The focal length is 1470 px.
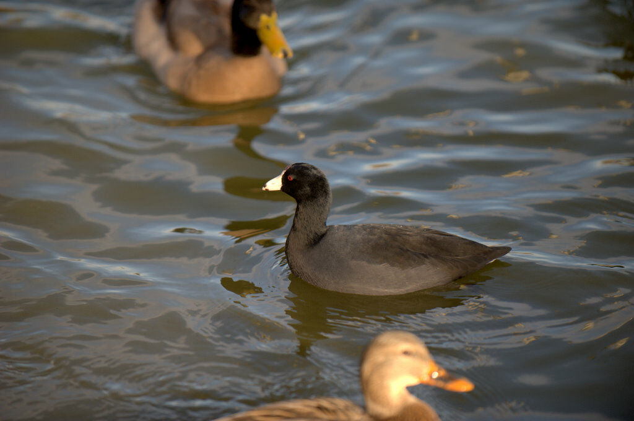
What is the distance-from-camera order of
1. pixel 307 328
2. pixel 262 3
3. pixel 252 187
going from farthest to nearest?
pixel 262 3, pixel 252 187, pixel 307 328

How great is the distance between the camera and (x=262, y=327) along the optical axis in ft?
35.4

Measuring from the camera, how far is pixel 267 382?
31.2ft

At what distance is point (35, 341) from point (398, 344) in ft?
11.2

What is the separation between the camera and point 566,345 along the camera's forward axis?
10211mm

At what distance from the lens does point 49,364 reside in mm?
9883

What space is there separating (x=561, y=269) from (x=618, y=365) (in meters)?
2.11

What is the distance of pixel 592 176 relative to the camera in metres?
14.6

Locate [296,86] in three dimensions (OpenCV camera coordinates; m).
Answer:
(-0.27, -1.61, 19.23)

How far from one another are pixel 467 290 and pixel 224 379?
105 inches

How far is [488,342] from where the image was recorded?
10.3 metres

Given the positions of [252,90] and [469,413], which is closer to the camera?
[469,413]

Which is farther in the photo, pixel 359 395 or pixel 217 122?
pixel 217 122

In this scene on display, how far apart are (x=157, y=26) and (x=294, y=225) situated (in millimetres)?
9136

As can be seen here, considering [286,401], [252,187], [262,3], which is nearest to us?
[286,401]

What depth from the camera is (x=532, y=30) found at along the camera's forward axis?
21187 millimetres

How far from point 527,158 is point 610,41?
5.53 meters

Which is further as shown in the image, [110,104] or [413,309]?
[110,104]

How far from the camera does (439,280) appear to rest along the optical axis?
1123cm

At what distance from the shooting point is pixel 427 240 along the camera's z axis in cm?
1142

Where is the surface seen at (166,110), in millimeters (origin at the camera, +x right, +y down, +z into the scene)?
(-1837, -1219, 17953)

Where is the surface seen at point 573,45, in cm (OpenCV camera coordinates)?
(354, -228, 2039)

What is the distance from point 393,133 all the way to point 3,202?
16.1 feet
